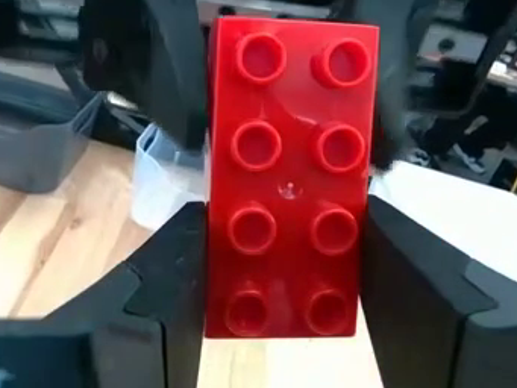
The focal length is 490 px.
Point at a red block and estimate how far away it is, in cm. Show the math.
Pixel: (291, 65)
Edge pixels: (288, 337), (295, 20)
Span in pixels = √((295 − 288)² + (337 − 20)²) = 317 px
Physical span ≈ 6.0 cm
Distance = focal length × physical span ÷ span in pixels = 490 × 6.0 ÷ 317 = 9.3 cm
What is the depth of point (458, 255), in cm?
7.7
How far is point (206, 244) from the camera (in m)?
0.092
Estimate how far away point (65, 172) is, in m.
0.466
